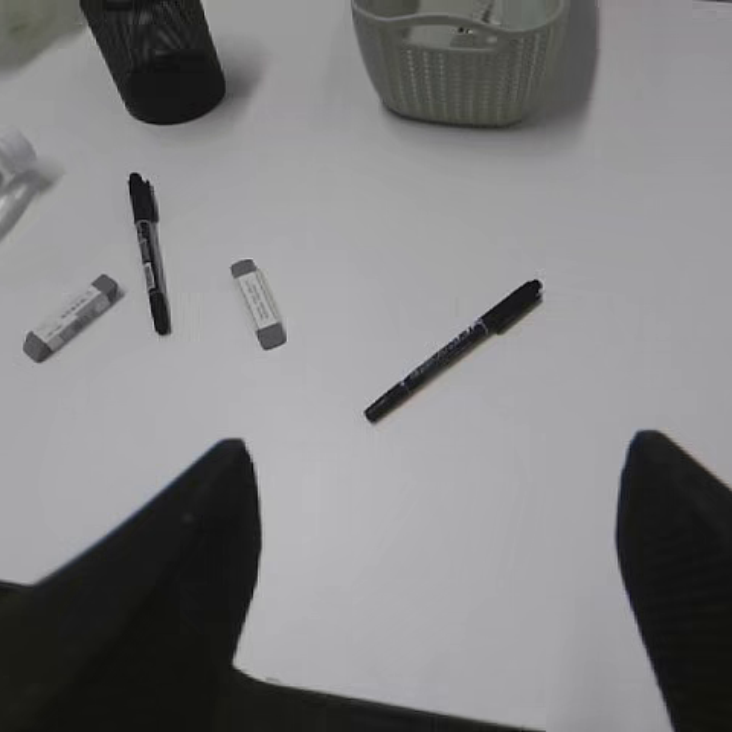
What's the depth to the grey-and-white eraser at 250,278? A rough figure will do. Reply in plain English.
It's 47 cm away.
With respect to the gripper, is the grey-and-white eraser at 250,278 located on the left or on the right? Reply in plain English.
I'm going with left.
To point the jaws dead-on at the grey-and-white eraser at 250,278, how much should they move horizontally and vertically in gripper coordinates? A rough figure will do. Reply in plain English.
Shift 11 cm to the left and 9 cm down.
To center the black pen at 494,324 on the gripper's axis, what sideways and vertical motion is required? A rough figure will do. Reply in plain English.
The in-plane displacement from the gripper axis to the black pen at 494,324 amounts to 4 cm to the right and 10 cm down.
